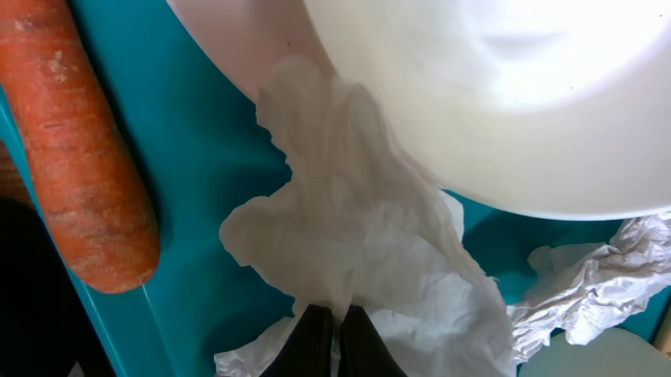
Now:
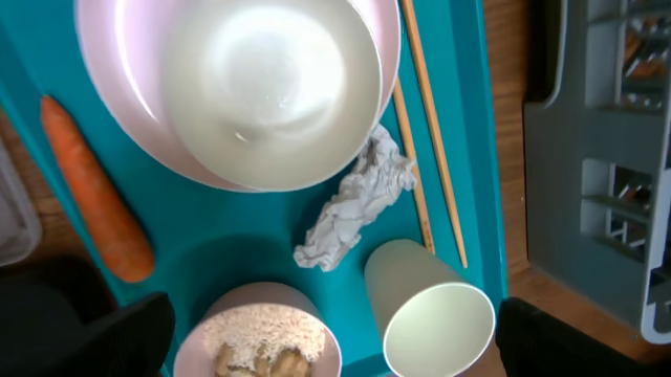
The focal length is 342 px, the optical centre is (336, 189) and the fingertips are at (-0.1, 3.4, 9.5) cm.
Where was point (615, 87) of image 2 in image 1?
out of view
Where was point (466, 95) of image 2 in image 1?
out of view
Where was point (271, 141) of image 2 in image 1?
[459, 60]
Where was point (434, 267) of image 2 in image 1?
out of view
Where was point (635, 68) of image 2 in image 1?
out of view
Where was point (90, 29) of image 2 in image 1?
out of view
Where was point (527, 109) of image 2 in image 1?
out of view
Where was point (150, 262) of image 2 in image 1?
[147, 260]
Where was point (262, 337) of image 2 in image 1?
out of view
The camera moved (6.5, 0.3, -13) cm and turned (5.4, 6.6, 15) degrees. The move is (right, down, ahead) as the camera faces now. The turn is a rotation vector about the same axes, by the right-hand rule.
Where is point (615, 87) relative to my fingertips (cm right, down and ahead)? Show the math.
Same point in image 1: out of view, so can't triangulate
Depth ~ 19.9 cm
Right of the camera ~ 16.5 cm
Down from the camera ~ -6.0 cm
From the fingertips = (right, down, depth) - fingertips = (16.5, -6.0, 19.9) - (-0.1, 3.4, 9.5) = (16.6, -9.4, 10.4) cm
Between the fingers? no
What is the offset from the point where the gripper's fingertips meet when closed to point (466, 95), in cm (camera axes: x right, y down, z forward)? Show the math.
Same point in image 1: out of view, so can't triangulate
Depth ~ 25.2 cm
Right of the camera = (x - centre x) * depth / focal length = (466 - 336) * 25.2 / 342 = 9.6 cm
Down from the camera = (y - centre y) * depth / focal length = (95 - 189) * 25.2 / 342 = -6.9 cm
From the fingertips = (right, down, depth) - fingertips = (9.6, -6.9, 25.2) - (-0.1, 3.4, 9.5) = (9.7, -10.3, 15.7) cm
Between the fingers? no
